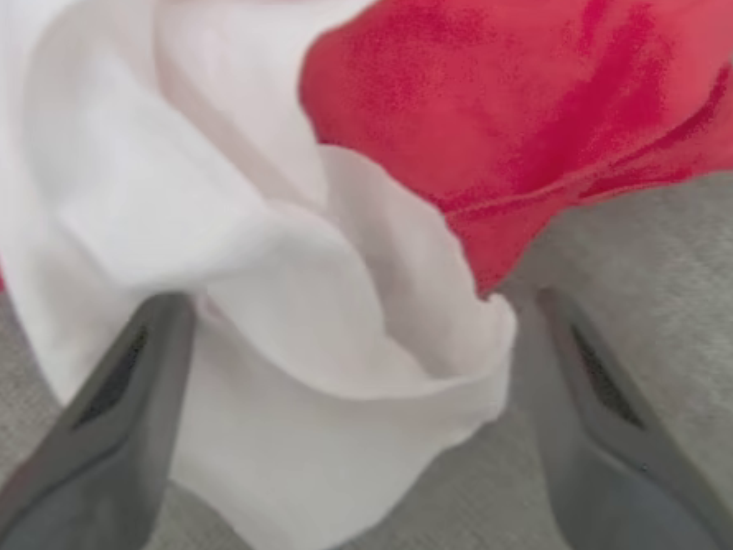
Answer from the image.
Estimate the distance from the camera to point (45, 224). Report lengths in cm. A rough figure will do. Answer in a sentence. Answer: In this image, the depth of point (45, 224) is roughly 10 cm.
Estimate the distance from the camera to point (605, 216). Report lengths in cm. A rough figure will do. Answer in a sentence. Answer: In this image, the depth of point (605, 216) is roughly 16 cm.
Estimate the distance from the camera to point (718, 74). Report lengths in cm. A rough figure will do. Answer in a sentence. Answer: In this image, the depth of point (718, 74) is roughly 14 cm.
